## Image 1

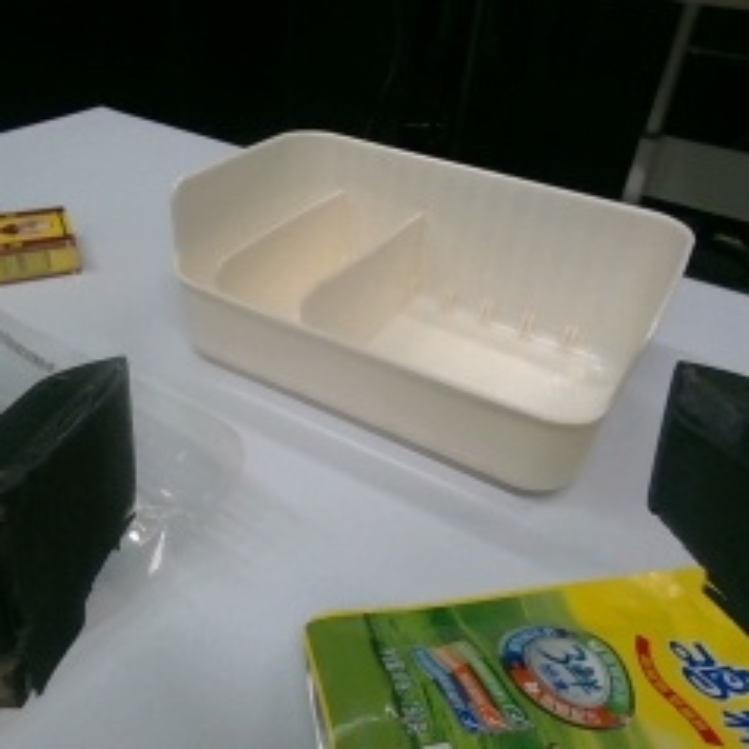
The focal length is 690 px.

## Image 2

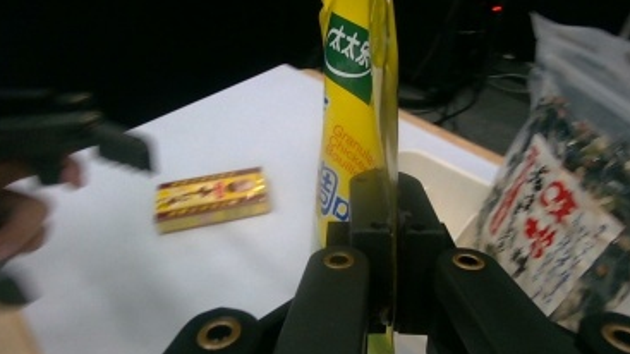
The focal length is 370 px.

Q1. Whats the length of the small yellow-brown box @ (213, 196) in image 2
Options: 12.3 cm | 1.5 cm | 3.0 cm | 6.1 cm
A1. 12.3 cm

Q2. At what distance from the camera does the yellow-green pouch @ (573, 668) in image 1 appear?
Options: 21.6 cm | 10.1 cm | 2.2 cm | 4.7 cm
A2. 21.6 cm

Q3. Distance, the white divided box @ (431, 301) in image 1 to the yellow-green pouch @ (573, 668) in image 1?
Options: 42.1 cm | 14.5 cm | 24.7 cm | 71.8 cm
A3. 24.7 cm

